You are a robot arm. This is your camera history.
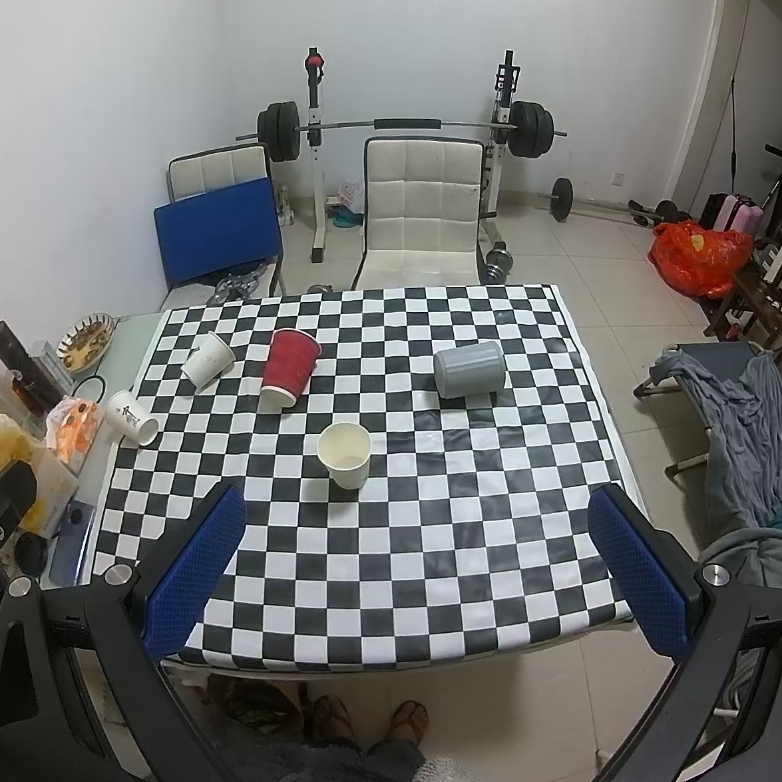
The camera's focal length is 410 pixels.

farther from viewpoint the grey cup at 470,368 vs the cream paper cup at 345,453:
The grey cup.
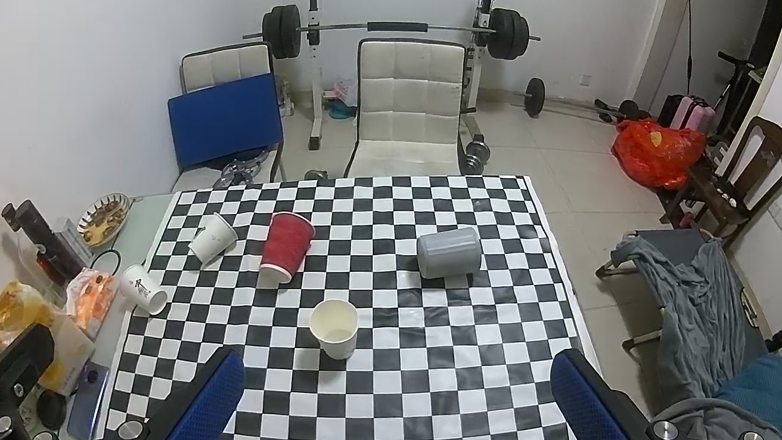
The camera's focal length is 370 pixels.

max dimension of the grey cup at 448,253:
11.7cm.
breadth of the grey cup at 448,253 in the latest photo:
8.4cm.
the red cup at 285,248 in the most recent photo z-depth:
65.3cm.
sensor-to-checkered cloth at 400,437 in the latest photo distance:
51.0cm.
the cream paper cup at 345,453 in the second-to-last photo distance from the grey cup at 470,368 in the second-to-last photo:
24.1cm.
